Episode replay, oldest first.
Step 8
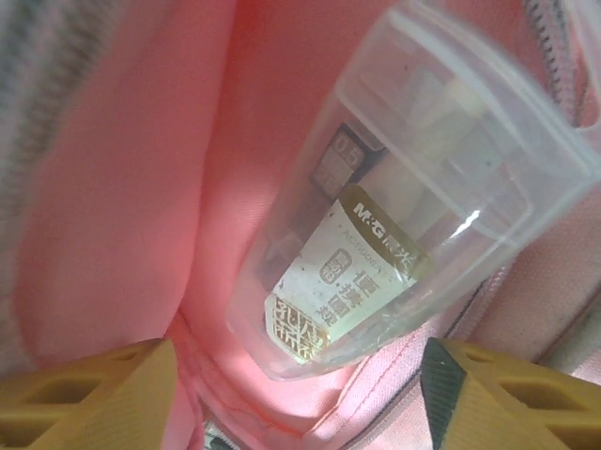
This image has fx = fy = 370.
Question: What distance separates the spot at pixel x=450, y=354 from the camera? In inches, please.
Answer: 3.2 inches

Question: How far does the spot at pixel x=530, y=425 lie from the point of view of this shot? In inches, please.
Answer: 2.2 inches

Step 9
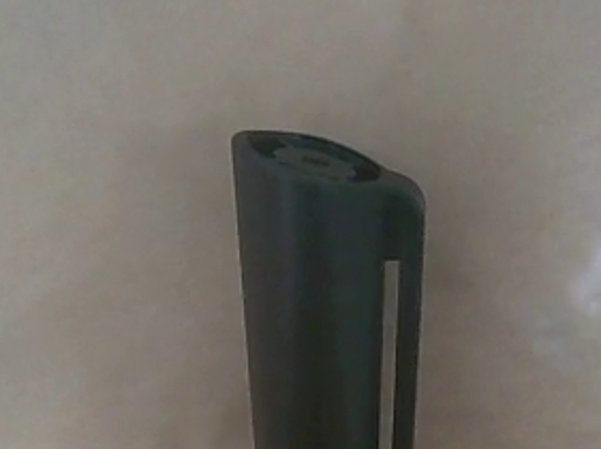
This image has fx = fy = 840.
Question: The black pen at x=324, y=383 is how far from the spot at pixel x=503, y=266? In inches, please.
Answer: 0.8 inches

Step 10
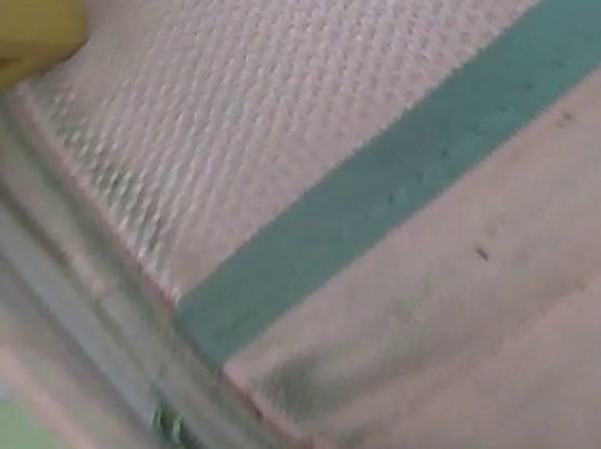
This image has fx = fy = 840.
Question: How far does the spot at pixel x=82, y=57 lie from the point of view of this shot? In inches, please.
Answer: 4.3 inches

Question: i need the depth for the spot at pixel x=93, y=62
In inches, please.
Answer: 4.3 inches

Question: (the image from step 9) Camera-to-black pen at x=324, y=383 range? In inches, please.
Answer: 2.5 inches

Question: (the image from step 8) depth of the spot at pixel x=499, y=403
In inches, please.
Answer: 2.5 inches

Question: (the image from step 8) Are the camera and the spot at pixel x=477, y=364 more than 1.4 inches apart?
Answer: Yes

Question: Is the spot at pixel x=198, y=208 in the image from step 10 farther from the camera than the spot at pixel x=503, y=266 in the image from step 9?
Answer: Yes

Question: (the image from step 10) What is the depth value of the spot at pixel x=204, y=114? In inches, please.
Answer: 4.1 inches

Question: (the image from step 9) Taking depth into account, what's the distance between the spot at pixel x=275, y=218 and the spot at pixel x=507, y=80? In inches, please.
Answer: 0.9 inches

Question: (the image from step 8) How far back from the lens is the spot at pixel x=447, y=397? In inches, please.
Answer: 3.2 inches

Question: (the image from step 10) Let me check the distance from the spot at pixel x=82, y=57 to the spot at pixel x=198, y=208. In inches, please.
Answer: 1.0 inches

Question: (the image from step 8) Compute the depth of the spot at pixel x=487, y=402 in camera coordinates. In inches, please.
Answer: 2.6 inches

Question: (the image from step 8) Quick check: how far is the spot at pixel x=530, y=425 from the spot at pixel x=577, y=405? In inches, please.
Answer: 0.5 inches

